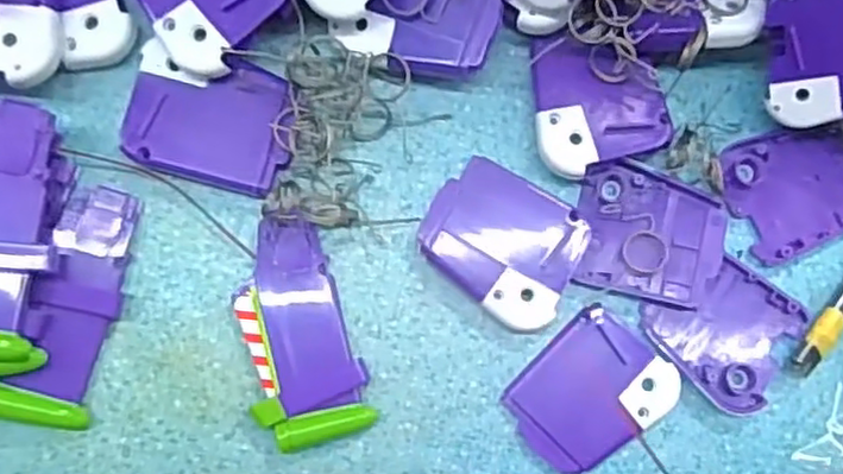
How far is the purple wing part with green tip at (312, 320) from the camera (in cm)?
30.3
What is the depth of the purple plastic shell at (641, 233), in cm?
31.8
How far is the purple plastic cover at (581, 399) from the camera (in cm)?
31.4
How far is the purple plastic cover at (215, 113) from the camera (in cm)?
30.0
